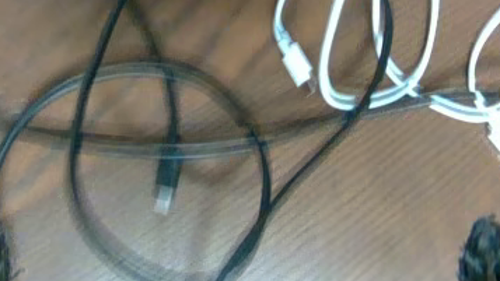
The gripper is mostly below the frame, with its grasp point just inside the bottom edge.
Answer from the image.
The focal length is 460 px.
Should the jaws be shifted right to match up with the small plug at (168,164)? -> No.
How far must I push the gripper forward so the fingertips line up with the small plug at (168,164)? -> Approximately 12.5 cm.
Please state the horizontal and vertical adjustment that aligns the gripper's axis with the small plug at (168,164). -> 3.0 cm to the left, then 5.4 cm down.
